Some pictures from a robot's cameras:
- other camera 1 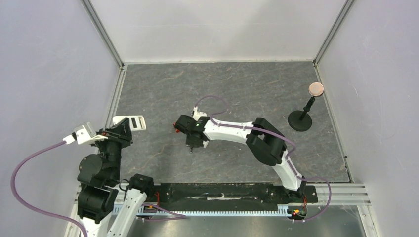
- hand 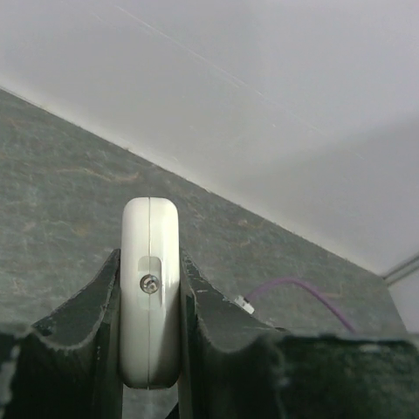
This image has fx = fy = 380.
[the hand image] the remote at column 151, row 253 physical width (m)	0.016
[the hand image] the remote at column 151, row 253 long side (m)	0.053
